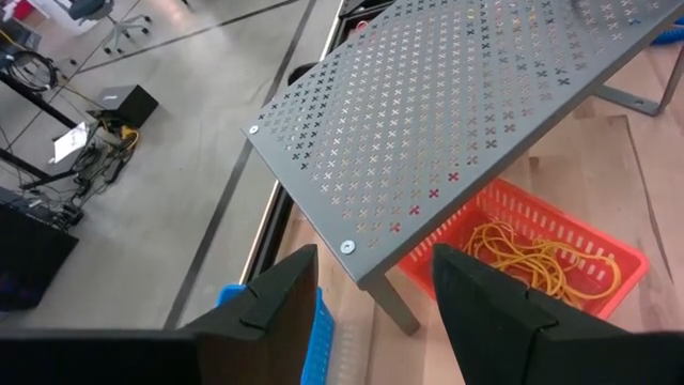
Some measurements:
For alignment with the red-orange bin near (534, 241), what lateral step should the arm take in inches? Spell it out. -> six inches right
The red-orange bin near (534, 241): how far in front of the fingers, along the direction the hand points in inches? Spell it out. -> six inches
